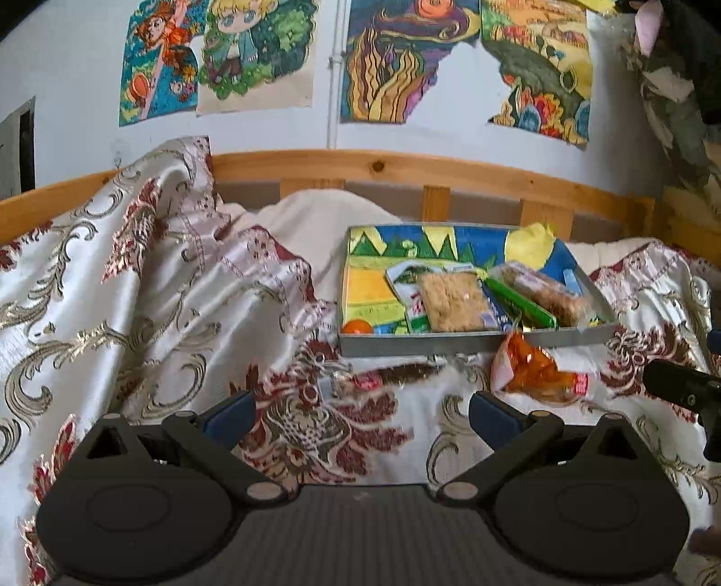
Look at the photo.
> What depth does the camera see point [556, 67] at?
A) 46.0 cm
B) 20.0 cm
C) 30.4 cm
D) 13.2 cm
A
> What is the Euclidean distance between point [356, 305] and point [229, 84]?
A) 54.3 cm
B) 37.3 cm
C) 25.6 cm
D) 78.9 cm
A
> Which is nearer to the camera, would you say: point [356, 305] or point [533, 179]?
A) point [356, 305]
B) point [533, 179]
A
> For this image, determine the depth of point [396, 424].
A) 43.5 cm
B) 26.8 cm
B
> How distant is point [533, 179] from point [556, 67]?
A) 3.5 cm
B) 14.0 cm
C) 7.0 cm
D) 28.2 cm
D
> What's the distance from my viewpoint to point [438, 106]?
A) 54.0 cm
B) 37.0 cm
C) 78.8 cm
A
> I need the actual distance from point [396, 424] to point [614, 387], not the on-screen one.
A) 93.3 cm
B) 24.9 cm
C) 48.2 cm
B
